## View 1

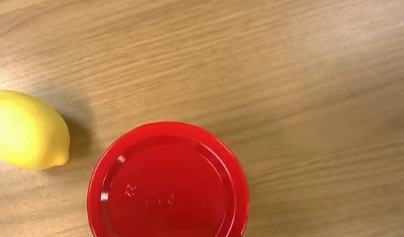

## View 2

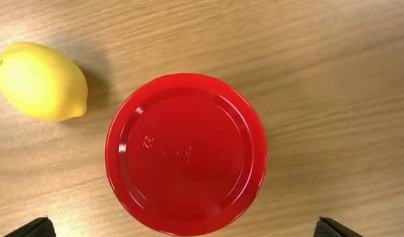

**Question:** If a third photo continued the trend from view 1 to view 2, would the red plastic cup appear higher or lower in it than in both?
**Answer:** higher

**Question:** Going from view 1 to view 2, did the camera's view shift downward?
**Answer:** yes

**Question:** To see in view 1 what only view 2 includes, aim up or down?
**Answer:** down

